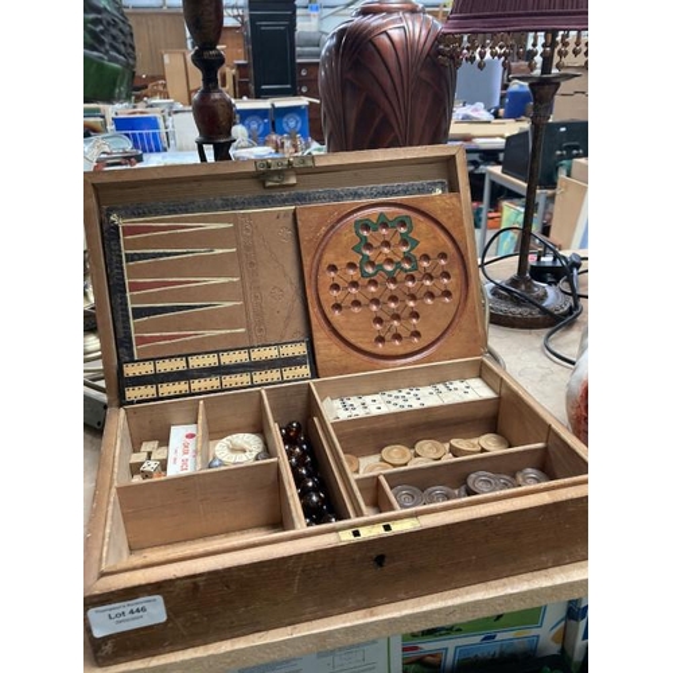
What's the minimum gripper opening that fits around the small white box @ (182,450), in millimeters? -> ~24 millimeters.
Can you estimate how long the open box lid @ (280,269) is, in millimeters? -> ~358 millimeters.
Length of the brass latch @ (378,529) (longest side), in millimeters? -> ~58 millimeters.
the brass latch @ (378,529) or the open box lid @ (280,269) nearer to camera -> The brass latch.
